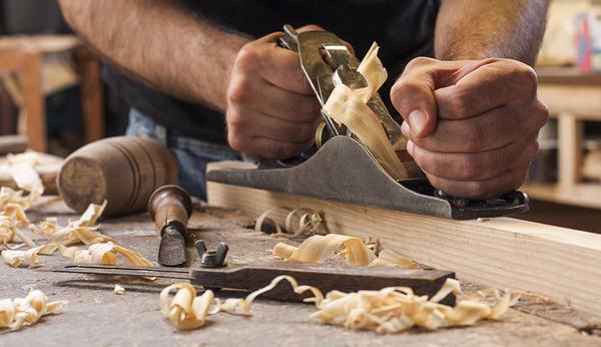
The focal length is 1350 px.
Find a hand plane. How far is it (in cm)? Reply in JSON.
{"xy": [348, 154], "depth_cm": 93.0}
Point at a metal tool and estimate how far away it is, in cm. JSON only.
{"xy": [294, 270], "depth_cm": 77.2}
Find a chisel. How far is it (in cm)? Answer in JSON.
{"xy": [171, 223], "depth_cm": 92.8}
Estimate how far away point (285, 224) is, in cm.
98.9
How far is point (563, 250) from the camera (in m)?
0.775
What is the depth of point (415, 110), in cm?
85.5
